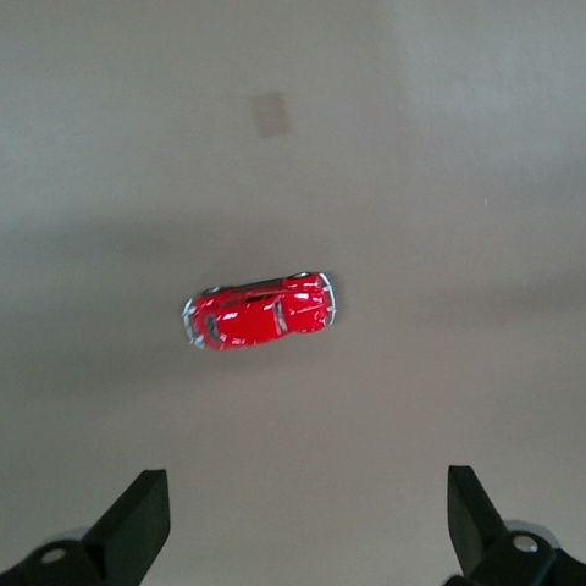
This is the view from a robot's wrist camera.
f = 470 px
The forward offset of the toy from the gripper's fingertips along the gripper's axis is twenty centimetres.
In the wrist view, the vertical jog that puts the tool tip in line with the toy is three centimetres up.
The TCP must translate sideways to align with the toy, by five centimetres left.
